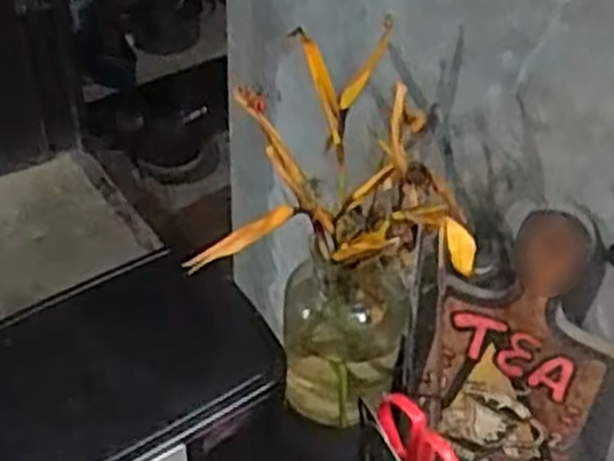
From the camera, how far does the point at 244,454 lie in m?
0.797

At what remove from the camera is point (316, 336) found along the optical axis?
30.99 inches

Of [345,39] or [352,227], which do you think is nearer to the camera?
[352,227]

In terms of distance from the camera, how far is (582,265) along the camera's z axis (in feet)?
2.131

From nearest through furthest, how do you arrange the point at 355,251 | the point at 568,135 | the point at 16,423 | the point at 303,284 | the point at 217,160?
1. the point at 16,423
2. the point at 568,135
3. the point at 355,251
4. the point at 303,284
5. the point at 217,160

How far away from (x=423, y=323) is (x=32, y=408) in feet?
1.050

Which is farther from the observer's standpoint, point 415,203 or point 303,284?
point 303,284

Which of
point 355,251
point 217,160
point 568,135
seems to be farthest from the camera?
point 217,160

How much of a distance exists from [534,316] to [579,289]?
4.2cm

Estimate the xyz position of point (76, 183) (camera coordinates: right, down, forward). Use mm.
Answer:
(-536, -109, 2071)

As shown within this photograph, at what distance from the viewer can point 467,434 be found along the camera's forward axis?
0.744m

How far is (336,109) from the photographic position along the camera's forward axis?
70.7 centimetres

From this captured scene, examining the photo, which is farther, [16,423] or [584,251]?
[584,251]

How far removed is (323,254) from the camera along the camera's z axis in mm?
707

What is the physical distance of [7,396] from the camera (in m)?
0.532

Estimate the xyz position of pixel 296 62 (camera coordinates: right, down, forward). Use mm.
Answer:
(-10, -167, 883)

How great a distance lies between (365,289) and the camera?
72.0 centimetres

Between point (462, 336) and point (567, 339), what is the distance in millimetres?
81

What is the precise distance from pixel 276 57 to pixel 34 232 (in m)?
1.133

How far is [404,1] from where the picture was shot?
0.719 m

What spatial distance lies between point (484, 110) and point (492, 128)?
1.5cm

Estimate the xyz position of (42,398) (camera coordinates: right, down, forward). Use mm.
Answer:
(-157, 100, 531)

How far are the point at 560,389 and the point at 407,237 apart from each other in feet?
0.681
